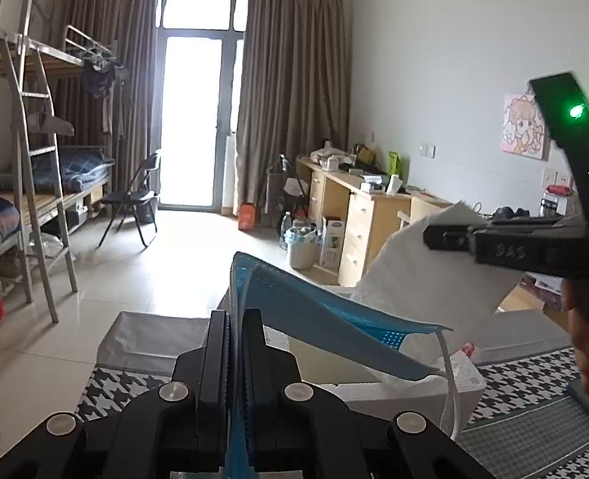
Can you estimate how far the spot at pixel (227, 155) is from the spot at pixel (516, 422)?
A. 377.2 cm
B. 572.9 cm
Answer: A.
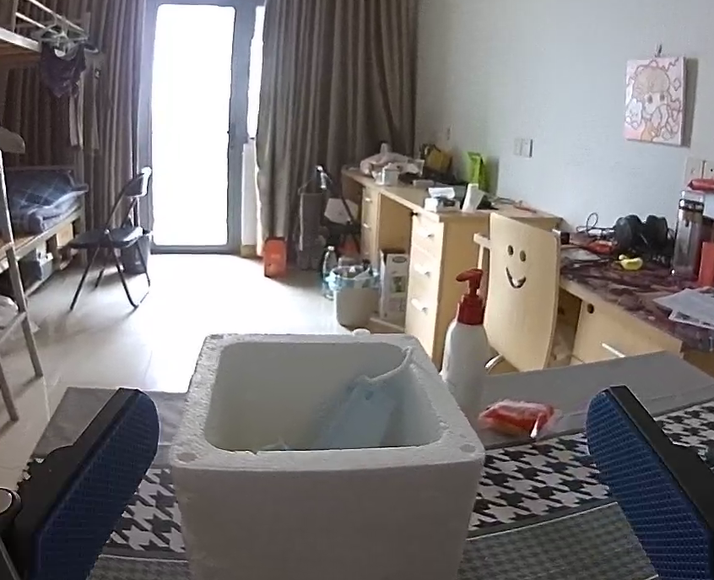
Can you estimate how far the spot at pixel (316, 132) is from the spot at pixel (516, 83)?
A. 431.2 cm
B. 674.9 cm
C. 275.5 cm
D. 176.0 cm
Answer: D.
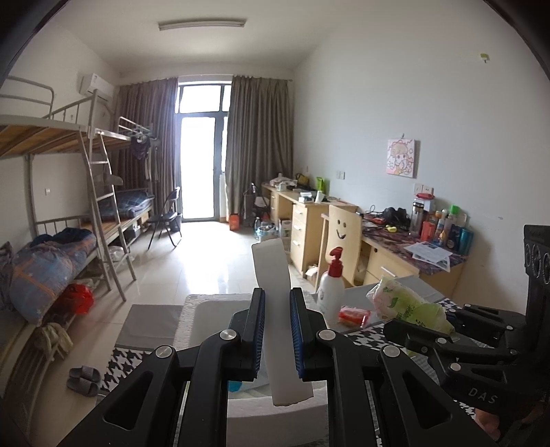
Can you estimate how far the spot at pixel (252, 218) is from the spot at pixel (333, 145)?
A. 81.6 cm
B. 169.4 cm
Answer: B.
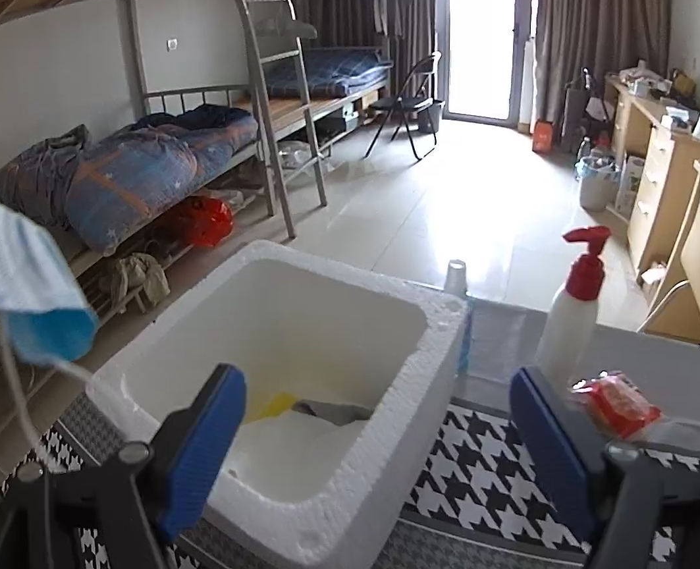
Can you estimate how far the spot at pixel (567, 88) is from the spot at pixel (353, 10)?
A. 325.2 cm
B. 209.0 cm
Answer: B.
